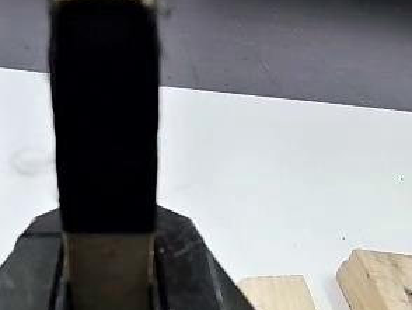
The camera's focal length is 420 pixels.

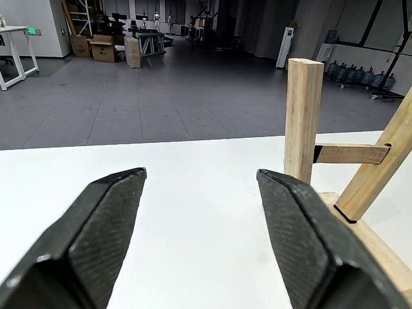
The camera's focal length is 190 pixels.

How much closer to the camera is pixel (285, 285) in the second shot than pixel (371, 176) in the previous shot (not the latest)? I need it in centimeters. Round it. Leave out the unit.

35

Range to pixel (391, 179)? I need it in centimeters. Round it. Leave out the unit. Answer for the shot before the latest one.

42

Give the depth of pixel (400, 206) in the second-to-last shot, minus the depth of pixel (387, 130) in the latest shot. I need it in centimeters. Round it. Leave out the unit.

11

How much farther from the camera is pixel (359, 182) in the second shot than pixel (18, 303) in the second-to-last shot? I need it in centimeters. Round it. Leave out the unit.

25

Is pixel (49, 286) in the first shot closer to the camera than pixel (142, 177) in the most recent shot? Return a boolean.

true

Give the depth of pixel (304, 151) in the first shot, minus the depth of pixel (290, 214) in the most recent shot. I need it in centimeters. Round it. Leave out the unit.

37

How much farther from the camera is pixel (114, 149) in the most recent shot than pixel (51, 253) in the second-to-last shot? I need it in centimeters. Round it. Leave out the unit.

39

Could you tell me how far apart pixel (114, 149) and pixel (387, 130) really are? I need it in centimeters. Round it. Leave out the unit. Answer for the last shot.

50

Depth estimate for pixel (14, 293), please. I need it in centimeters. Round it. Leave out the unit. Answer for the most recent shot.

5

